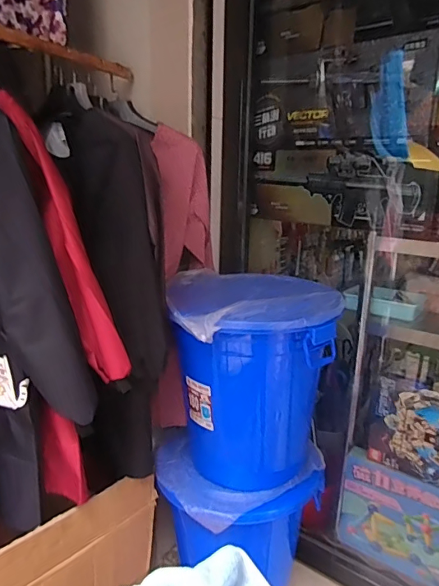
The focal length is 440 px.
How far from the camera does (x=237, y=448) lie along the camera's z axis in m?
1.315

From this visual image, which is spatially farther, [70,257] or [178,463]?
[178,463]

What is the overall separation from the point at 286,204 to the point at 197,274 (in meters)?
0.397

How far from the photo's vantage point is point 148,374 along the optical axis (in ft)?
3.677

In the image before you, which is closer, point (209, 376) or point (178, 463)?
point (209, 376)

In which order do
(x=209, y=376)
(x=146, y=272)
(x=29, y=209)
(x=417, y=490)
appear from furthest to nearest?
(x=417, y=490) > (x=209, y=376) > (x=146, y=272) > (x=29, y=209)

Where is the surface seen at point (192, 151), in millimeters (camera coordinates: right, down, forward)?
(-76, -400, 1281)

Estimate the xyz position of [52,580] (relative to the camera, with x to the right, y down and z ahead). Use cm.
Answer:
(-42.3, 73.2, 114.8)

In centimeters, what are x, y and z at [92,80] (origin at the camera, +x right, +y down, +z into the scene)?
(-34.7, -58.4, 126.4)

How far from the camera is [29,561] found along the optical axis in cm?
106.4

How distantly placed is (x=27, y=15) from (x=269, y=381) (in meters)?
1.200

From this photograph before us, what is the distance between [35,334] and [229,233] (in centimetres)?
88.6

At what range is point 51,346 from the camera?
2.985 feet

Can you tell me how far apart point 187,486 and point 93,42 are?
133.7cm

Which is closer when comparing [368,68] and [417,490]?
[368,68]

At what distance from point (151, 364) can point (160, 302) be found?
0.155 meters

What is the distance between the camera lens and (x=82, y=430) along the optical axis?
3.182ft

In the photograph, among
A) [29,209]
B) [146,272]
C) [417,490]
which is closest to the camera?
[29,209]

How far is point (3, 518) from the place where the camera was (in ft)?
3.802

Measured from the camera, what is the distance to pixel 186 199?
4.330 feet

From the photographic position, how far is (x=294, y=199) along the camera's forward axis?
152.3 centimetres

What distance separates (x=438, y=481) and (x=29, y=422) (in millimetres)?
1224

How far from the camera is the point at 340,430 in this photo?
74.81 inches
